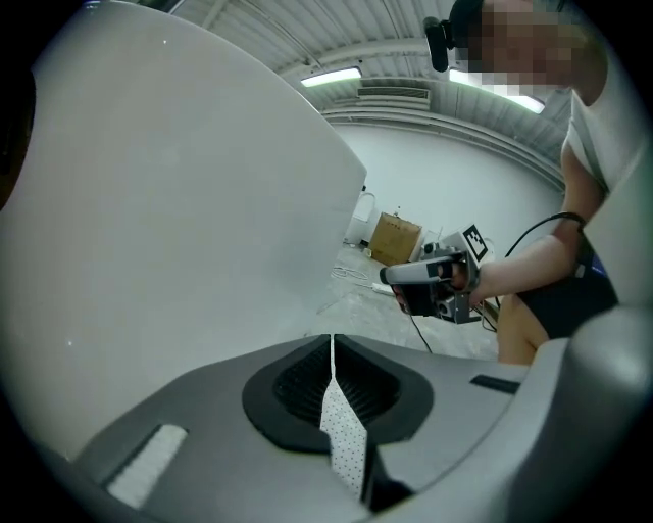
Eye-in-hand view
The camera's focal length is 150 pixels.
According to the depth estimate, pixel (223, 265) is seventeen centimetres from the camera.
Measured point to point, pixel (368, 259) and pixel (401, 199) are one hundred forty-three centimetres apart.
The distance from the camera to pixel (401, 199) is two hundred fifty-one centimetres.
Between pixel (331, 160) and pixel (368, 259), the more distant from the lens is pixel (368, 259).
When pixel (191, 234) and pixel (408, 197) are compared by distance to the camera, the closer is pixel (191, 234).
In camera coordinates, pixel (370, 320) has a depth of seventy-four centimetres.
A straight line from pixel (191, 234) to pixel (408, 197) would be two hundred ninety-seven centimetres long.
